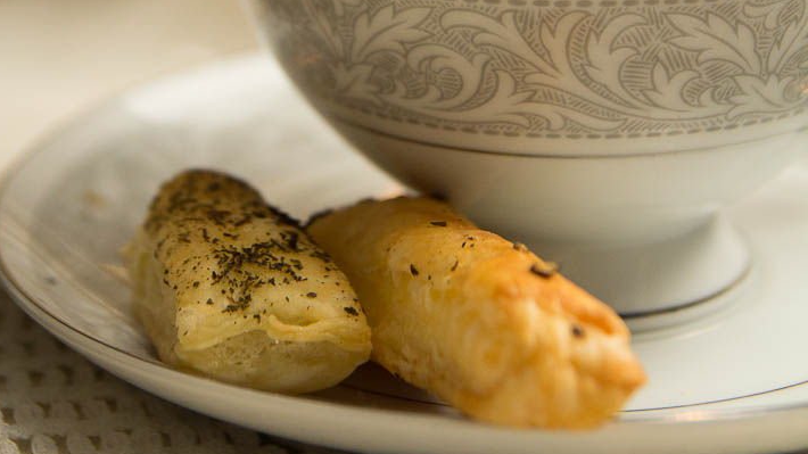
> Estimate depth: the herb-flaked pastry at (479, 318). Measure in cm.
31.0 cm
> What's the length of the vector from the herb-flaked pastry at (479, 318) to the cup foot base at (657, 270)? Measure in cm.
5.7 cm
